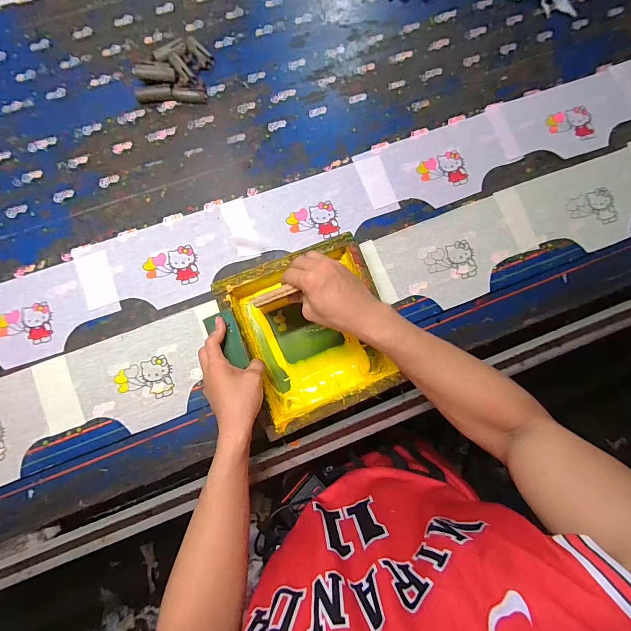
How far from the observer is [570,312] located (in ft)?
1.884

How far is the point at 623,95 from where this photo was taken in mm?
608

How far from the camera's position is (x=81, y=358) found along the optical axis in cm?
51.0

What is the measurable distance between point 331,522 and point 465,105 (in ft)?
2.315

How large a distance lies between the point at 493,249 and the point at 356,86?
0.373 meters

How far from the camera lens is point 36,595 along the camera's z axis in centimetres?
128.3

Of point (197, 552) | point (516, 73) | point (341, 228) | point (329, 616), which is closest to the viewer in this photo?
point (329, 616)

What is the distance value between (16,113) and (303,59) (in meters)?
0.502

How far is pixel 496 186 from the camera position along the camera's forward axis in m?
0.578

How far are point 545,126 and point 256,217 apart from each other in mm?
532

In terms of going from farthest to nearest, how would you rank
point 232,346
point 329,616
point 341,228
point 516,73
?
point 516,73 > point 341,228 > point 232,346 > point 329,616

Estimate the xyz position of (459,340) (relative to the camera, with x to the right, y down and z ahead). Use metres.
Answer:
(0.232, 0.041, 0.543)

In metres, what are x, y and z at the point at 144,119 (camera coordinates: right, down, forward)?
(-0.294, -0.335, 0.573)

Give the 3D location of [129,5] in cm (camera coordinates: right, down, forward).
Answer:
(-33.7, -55.9, 60.5)

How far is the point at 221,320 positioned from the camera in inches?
18.11

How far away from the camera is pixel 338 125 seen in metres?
0.587

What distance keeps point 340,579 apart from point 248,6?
87.7 centimetres

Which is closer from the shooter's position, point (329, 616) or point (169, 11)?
point (329, 616)

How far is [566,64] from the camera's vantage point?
0.632m

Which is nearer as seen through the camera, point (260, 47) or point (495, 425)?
point (495, 425)

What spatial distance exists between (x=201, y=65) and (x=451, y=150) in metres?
0.461

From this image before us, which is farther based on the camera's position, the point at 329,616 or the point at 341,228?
the point at 341,228

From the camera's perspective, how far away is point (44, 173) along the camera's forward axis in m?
0.552
